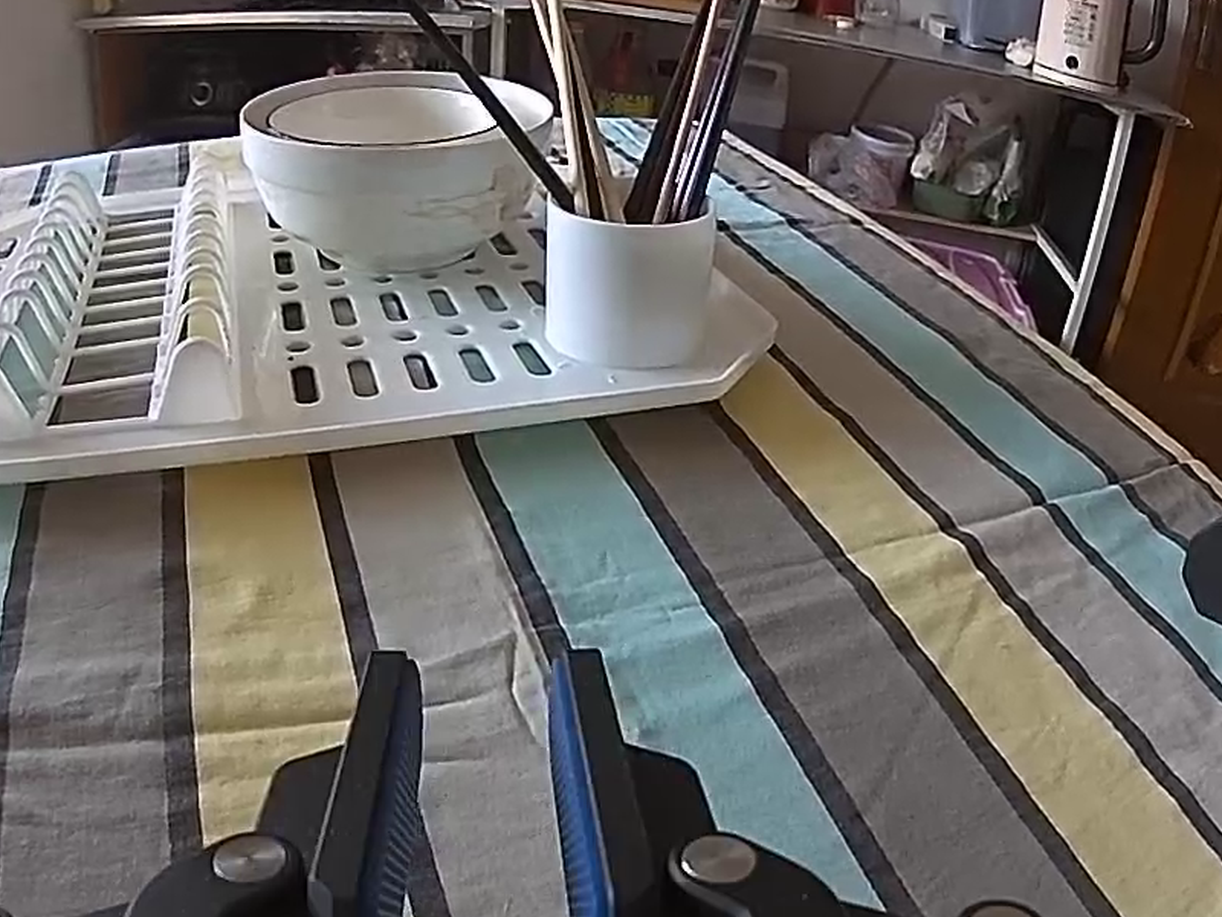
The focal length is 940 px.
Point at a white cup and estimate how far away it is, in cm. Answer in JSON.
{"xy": [627, 286], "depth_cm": 34.9}
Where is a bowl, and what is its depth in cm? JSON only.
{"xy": [390, 168], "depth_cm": 38.9}
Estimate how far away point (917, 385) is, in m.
0.392
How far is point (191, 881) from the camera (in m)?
0.075
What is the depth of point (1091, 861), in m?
0.189
